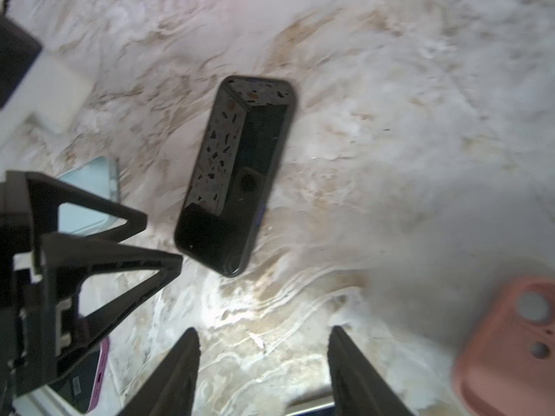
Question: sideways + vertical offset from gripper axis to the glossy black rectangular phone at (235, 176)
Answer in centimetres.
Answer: Left by 2.2 centimetres, up by 2.3 centimetres

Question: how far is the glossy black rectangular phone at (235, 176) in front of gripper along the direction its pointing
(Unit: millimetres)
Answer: ~118 millimetres

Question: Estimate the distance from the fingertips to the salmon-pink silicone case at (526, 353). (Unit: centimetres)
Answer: ~13.0 centimetres

